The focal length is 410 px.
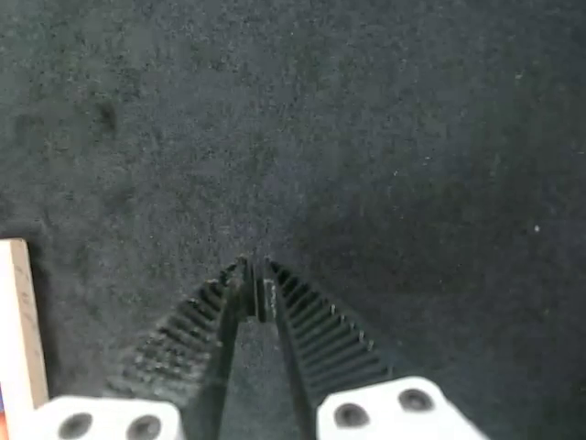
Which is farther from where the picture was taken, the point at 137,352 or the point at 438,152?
the point at 438,152

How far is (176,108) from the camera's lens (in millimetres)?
139

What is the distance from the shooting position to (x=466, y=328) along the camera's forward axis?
0.447 ft

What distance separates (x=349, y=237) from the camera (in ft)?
0.45

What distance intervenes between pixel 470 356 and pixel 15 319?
15.3 cm

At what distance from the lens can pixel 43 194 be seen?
0.469 feet

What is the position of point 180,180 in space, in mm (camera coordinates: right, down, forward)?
(-36, -11, 140)

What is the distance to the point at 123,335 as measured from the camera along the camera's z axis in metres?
0.14

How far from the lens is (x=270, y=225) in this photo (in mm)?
139

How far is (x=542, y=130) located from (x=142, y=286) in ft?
0.46

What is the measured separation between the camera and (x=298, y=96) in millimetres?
137

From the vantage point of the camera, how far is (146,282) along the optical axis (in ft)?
0.47

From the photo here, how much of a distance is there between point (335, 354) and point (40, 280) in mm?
110

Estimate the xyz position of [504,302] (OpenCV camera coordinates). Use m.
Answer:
(0.070, 0.029, 0.135)

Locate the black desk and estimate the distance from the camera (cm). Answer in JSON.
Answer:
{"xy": [365, 110], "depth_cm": 13.6}

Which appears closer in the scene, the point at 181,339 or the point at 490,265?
the point at 181,339

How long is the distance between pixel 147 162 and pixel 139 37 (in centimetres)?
4.2
